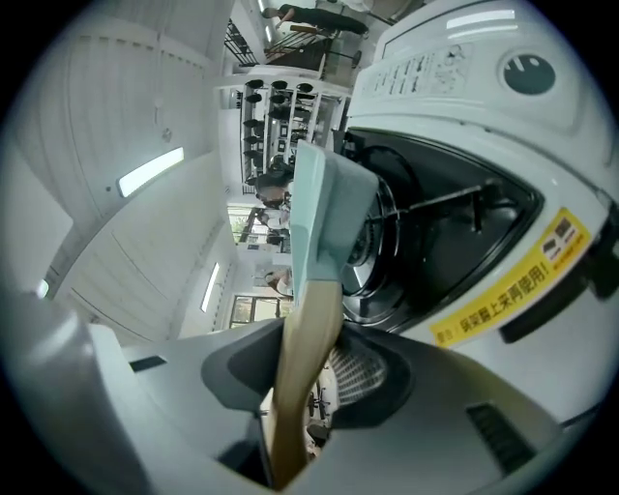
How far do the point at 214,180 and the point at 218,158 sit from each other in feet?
1.77

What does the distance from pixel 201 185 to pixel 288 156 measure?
1.94 metres

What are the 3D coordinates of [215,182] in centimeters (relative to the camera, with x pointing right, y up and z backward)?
(-233.7, 157.1, -299.5)

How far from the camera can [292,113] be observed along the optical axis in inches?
77.85

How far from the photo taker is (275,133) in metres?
2.29

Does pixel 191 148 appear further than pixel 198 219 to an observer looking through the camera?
No

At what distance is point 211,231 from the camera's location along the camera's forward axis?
3.24 metres

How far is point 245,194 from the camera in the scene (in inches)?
318.19

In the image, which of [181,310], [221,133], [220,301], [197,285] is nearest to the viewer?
[181,310]

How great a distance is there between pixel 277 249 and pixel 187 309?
11.940ft

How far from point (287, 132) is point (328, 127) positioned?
1171 millimetres

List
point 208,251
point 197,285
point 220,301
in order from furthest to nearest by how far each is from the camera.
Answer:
point 220,301 > point 208,251 > point 197,285

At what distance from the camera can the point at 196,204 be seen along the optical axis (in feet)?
8.08

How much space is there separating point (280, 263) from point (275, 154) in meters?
3.19

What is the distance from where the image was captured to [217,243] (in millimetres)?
3281

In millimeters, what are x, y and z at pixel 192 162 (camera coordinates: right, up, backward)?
(-2194, 1556, -2030)

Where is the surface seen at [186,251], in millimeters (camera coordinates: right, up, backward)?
(-2371, -101, -2258)

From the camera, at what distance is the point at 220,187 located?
3135mm

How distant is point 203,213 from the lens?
2.78 meters

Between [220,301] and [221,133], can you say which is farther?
[221,133]

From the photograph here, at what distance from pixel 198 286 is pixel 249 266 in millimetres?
2310

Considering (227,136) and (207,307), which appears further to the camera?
(227,136)

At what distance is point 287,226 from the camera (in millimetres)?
2699
